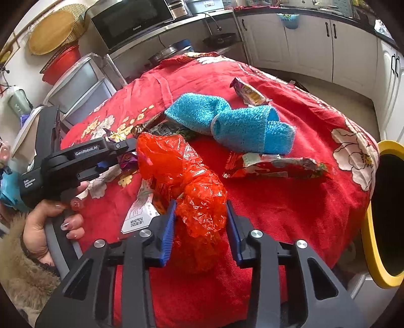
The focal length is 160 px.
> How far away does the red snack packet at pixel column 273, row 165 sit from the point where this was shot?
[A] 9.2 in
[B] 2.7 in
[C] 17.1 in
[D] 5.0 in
[D]
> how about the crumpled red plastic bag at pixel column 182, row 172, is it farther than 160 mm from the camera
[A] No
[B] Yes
[A]
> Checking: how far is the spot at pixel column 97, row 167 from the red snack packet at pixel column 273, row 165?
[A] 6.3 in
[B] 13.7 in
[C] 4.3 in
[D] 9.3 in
[D]
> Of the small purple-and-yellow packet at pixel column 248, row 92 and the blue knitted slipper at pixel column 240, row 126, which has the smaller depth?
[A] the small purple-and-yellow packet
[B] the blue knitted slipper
[B]
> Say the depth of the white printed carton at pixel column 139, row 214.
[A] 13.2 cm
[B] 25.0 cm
[A]
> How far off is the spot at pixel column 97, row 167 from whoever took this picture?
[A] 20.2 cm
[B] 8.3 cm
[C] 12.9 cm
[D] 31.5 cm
[A]
